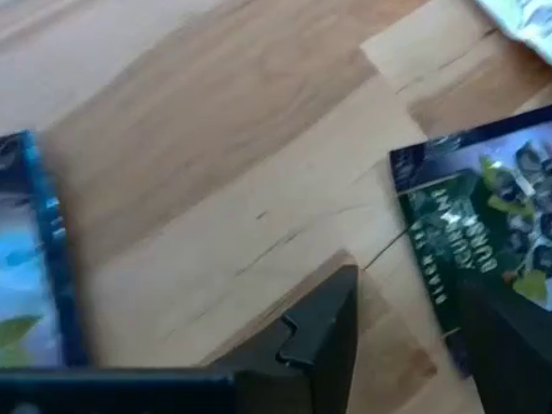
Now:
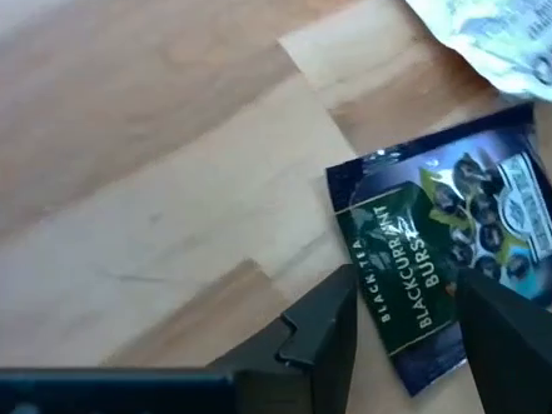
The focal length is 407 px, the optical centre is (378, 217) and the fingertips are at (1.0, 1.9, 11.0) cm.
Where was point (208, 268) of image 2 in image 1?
[308, 259]
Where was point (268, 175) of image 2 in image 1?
[356, 173]
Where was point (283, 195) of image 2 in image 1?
[369, 190]
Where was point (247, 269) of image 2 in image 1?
[340, 258]
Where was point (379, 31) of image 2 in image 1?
[451, 30]
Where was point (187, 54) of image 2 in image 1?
[278, 67]
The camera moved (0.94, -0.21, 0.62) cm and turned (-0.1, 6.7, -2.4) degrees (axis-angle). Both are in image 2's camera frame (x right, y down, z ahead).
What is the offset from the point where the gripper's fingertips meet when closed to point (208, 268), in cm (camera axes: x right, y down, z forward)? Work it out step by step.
Match in image 1: (308, 259)
Lens distortion: small
With the camera's turn undone = (308, 259) rotated by (0.1, -6.7, 2.4) degrees = (256, 255)
Disparity in x = 256 - 208 = 48 px
Pixels from centre = 256 - 378 = -122 px
Depth = (focal length · move right - pixels from centre · move ahead) / disparity = (407 · 0.94 - (-122) · 0.62) / 48 = (382.58 - (-75.64)) / 48 = 458.22 / 48 = 9.5 cm
Right of the camera = (x - centre x) · depth / focal length = (208 - 378) · 9.5 / 407 = -4.0 cm
Down from the camera = (y - centre y) · depth / focal length = (268 - 217) · 9.5 / 407 = 1.2 cm
Offset = (right, down, depth) - fingertips = (-4.0, 1.2, 9.5) - (1.0, 1.9, 11.0) = (-5.0, -0.7, -1.5) cm
Would closing now pinch that exact spot? no
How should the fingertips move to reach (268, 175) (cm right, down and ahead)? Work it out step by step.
Match in image 1: (356, 173)
Lens distortion: small
With the camera's turn undone = (356, 173) rotated by (0.1, -6.7, 2.4) degrees = (310, 170)
Disparity in x = 310 - 268 = 42 px
Pixels from centre = 310 - 378 = -68 px
Depth = (focal length · move right - pixels from centre · move ahead) / disparity = (407 · 0.94 - (-68) · 0.62) / 42 = (382.58 - (-42.16)) / 42 = 424.74 / 42 = 10.1 cm
Right of the camera = (x - centre x) · depth / focal length = (268 - 378) · 10.1 / 407 = -2.7 cm
Down from the camera = (y - centre y) · depth / focal length = (175 - 217) · 10.1 / 407 = -1.0 cm
Offset = (right, down, depth) - fingertips = (-2.7, -1.0, 10.1) - (1.0, 1.9, 11.0) = (-3.7, -2.9, -0.9) cm
Would closing now pinch that exact spot? no
